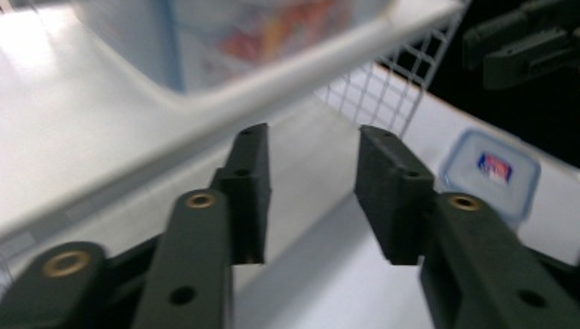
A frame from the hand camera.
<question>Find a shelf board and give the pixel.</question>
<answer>(89, 144)</answer>
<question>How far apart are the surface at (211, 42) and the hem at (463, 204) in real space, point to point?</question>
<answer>I can't spot any hem.</answer>
